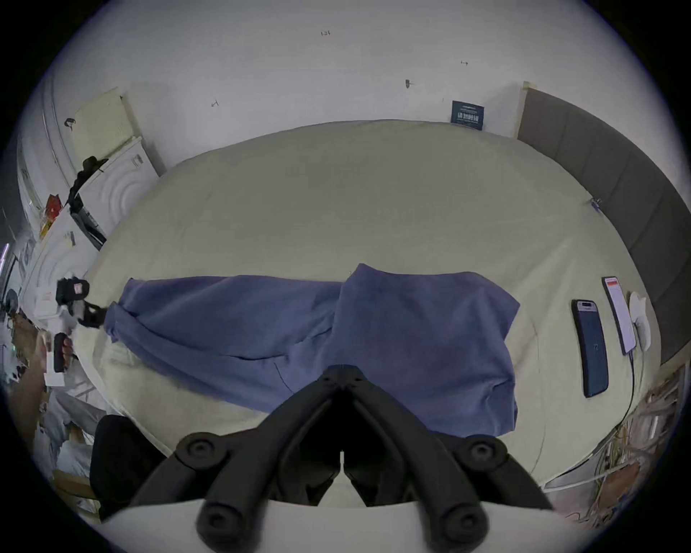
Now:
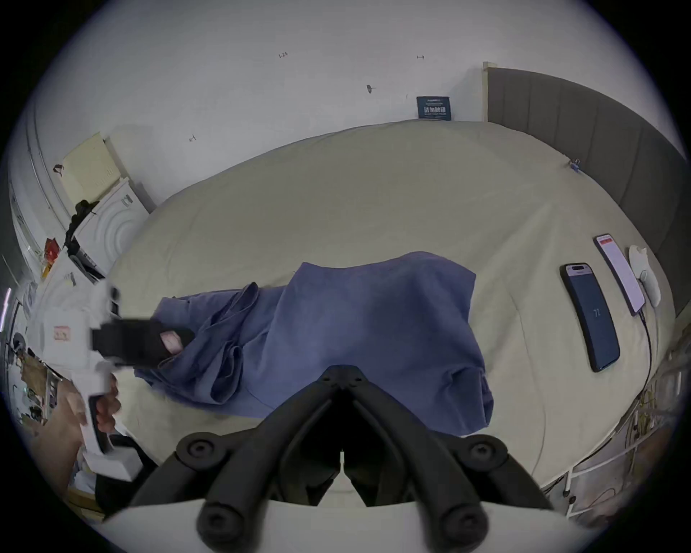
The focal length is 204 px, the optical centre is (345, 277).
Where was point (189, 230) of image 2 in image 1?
[207, 200]
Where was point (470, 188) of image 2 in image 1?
[504, 211]
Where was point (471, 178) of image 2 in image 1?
[506, 200]
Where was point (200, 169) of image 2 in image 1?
[218, 137]
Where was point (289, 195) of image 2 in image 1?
[325, 181]
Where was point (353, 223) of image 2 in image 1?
[397, 225]
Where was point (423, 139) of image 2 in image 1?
[459, 147]
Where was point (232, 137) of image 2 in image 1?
[257, 108]
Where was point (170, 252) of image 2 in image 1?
[184, 221]
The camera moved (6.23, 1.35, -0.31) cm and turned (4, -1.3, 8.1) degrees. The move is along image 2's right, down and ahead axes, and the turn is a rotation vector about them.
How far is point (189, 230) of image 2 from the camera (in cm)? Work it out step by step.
Same point in image 1: (207, 200)
Lens distortion: too large to triangulate
Depth by eye ≈ 45.2 cm
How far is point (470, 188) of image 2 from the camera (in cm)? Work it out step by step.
Same point in image 1: (504, 211)
Lens distortion: too large to triangulate
Depth by eye ≈ 29.8 cm
